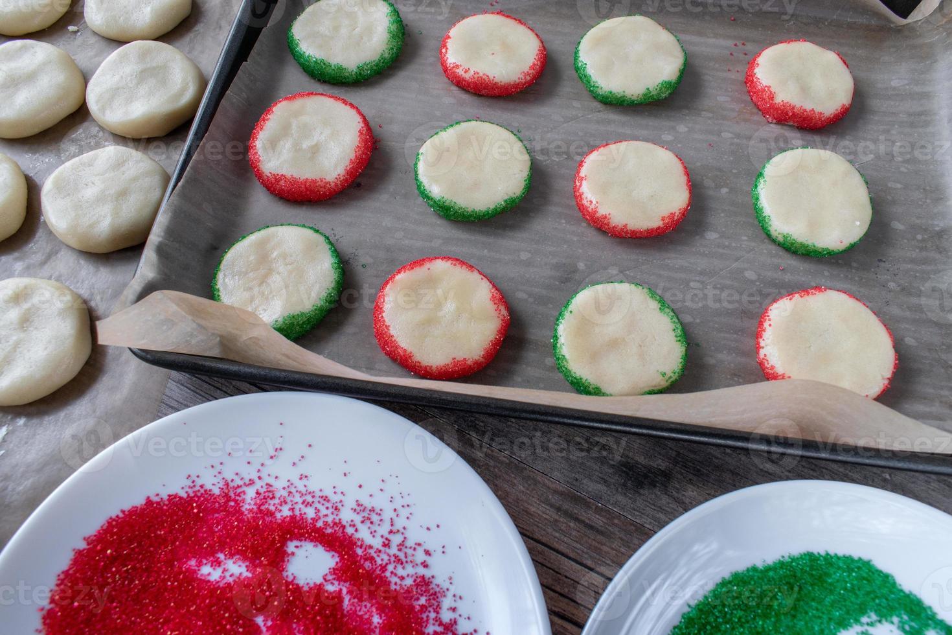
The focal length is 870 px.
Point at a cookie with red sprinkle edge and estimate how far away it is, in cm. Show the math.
Position in the image: (826, 342)
Edge pixels: (758, 323), (897, 361)
Size in pixels = sqrt((897 - 758)^2 + (361 - 323)^2) = 144 px
Actual size: about 5.6 cm
Depth = focal length * actual size / size in pixels = 870 * 5.6 / 144 = 33.8 cm
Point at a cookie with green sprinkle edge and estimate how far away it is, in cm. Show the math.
Position in the image: (619, 341)
Edge pixels: (554, 332), (686, 350)
Size in pixels = sqrt((686 - 554)^2 + (350 - 332)^2) = 133 px
Actual size: about 5.2 cm
Depth = focal length * actual size / size in pixels = 870 * 5.2 / 133 = 34.0 cm
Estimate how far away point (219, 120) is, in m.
0.371
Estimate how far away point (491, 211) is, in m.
0.366
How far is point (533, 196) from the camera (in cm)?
37.7
